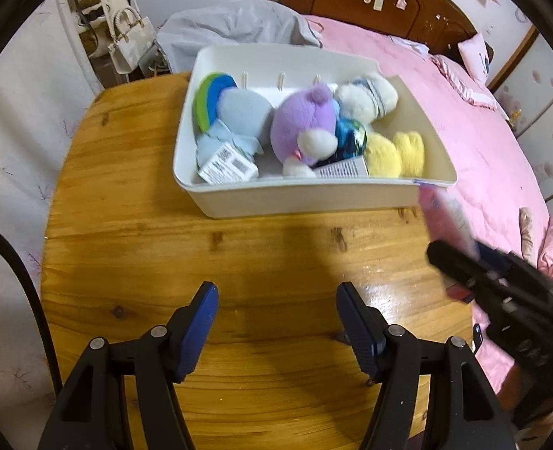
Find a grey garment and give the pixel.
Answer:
[238,22]

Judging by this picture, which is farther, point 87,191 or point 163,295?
point 87,191

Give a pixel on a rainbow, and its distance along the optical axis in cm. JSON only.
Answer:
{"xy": [210, 99], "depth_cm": 20.6}

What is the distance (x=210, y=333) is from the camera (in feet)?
0.67

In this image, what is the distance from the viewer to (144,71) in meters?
0.69

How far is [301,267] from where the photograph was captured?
0.781 ft

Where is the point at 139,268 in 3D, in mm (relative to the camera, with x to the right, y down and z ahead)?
(-151, 47, 215)

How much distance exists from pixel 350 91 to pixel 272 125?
14.1 centimetres

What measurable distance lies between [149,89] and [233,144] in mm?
254

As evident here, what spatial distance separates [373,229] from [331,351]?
0.15 meters

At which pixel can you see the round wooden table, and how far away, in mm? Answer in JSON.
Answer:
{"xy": [145, 240], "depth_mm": 226}

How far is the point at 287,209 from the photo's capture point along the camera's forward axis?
9.26 inches

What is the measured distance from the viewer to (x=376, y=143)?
0.24m

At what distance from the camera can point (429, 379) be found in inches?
7.94

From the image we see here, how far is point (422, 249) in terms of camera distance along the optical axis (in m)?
0.26

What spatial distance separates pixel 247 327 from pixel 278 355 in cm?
4.4

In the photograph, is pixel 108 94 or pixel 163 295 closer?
pixel 163 295

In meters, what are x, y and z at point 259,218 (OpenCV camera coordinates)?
(-0.019, -0.007, 0.251)

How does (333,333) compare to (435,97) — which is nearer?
(333,333)

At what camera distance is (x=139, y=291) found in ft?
0.68
